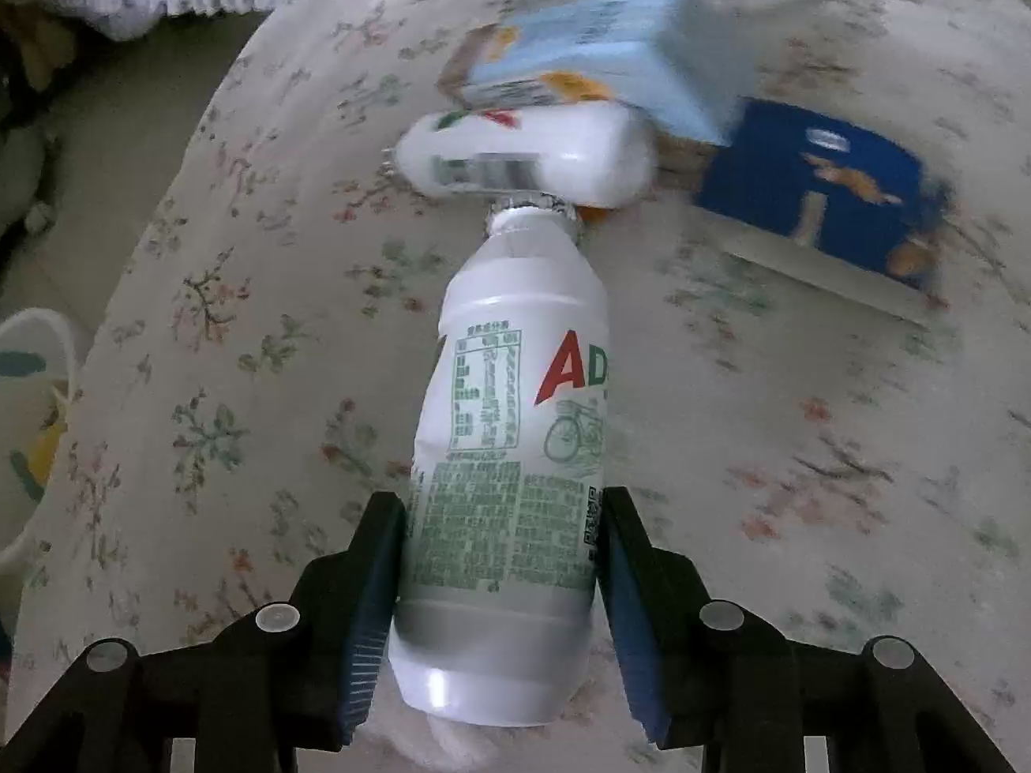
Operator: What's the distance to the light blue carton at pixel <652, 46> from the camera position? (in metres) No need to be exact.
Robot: 0.12 metres
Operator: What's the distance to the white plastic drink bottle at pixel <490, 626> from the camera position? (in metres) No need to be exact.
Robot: 0.09 metres
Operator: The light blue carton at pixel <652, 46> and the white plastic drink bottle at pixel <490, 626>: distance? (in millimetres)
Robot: 143 millimetres
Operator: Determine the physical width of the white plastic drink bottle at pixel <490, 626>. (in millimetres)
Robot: 40 millimetres
